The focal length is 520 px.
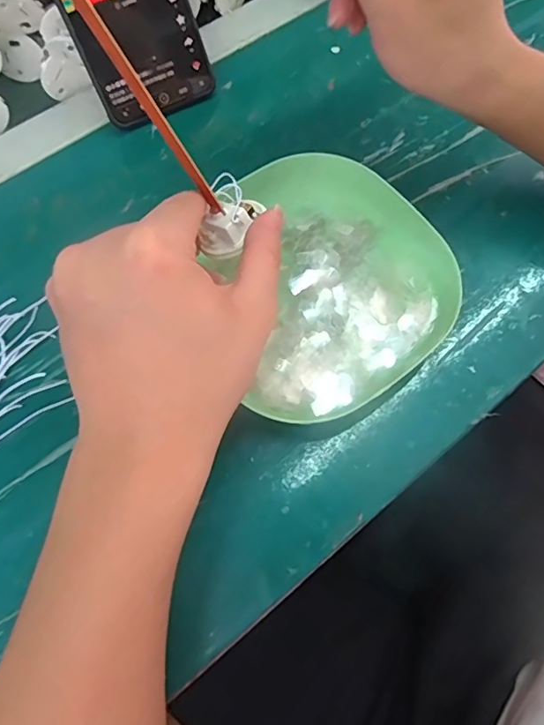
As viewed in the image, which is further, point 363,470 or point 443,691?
point 443,691

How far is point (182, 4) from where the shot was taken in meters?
0.310

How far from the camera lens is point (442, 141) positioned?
335mm

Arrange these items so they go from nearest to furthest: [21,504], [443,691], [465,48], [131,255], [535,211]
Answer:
1. [131,255]
2. [465,48]
3. [21,504]
4. [535,211]
5. [443,691]

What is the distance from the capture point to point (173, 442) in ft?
0.661

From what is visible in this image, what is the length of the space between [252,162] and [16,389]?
202 mm

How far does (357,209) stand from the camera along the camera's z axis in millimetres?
308

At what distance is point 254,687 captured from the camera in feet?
1.335

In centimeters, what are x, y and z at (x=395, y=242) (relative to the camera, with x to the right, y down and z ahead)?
(7.3, -7.1, 29.9)

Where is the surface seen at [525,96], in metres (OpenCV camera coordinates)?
(0.128, -0.134, 0.247)

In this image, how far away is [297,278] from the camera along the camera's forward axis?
30.1cm

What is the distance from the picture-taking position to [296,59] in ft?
1.177

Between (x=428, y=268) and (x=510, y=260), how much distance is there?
6.1 cm

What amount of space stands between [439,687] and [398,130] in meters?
0.393

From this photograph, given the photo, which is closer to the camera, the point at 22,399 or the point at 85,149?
the point at 22,399

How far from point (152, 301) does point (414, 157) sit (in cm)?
23.3

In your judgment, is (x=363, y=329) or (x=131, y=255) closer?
(x=131, y=255)

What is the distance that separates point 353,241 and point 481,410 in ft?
0.390

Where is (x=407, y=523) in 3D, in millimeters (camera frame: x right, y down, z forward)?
(113, 130, 456)

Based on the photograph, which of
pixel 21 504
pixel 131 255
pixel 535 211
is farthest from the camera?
pixel 535 211

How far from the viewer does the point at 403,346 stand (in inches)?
11.12

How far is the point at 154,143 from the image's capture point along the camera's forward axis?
339 mm

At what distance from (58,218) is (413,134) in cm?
24.1
